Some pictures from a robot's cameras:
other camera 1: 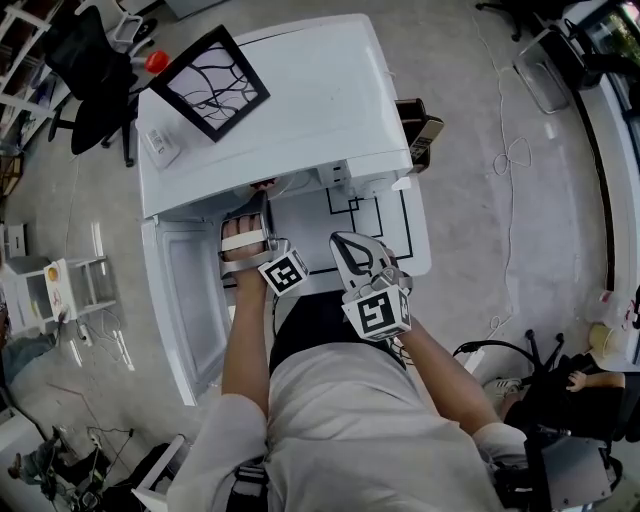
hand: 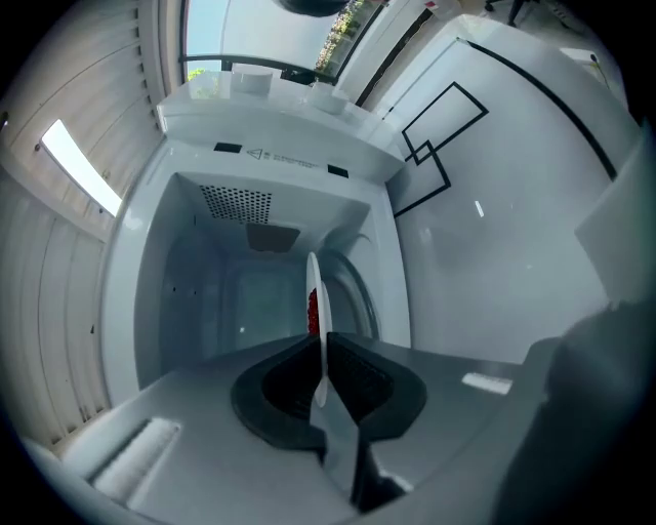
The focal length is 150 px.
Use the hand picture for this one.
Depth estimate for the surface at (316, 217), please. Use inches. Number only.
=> 6.6
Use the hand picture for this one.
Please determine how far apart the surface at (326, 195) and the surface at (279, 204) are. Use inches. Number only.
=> 1.9
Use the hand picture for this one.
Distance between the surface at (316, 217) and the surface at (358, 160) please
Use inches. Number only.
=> 2.9
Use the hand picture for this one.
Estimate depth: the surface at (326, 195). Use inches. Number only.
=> 5.4
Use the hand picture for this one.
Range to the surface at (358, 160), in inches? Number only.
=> 5.5
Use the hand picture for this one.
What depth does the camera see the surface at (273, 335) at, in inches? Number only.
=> 11.7
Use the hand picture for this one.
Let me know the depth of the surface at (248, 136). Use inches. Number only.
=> 4.1
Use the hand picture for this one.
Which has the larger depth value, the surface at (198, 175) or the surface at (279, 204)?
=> surface at (279, 204)
